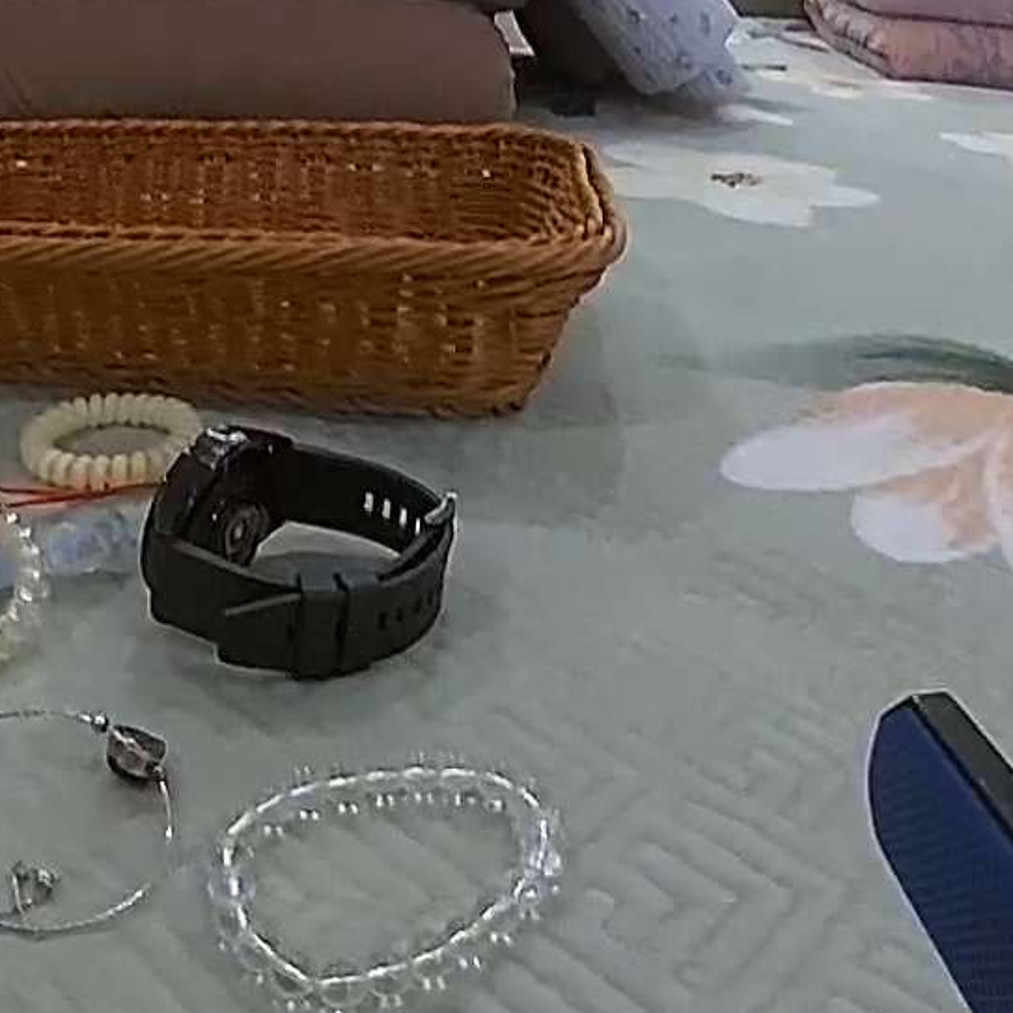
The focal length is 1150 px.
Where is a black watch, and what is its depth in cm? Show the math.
Pixel: (243, 480)
Edge pixels: (149, 514), (441, 608)
Span in the image = sqrt((441 - 149)**2 + (608 - 514)**2) = 307 px
True span ~ 6.7 cm
Depth = focal length * true span / span in the image = 1150 * 6.7 / 307 = 25.1 cm
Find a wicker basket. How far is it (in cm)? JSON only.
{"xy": [222, 262], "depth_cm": 32.8}
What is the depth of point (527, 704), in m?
0.237
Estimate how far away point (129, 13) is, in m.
0.802
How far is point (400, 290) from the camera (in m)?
0.337
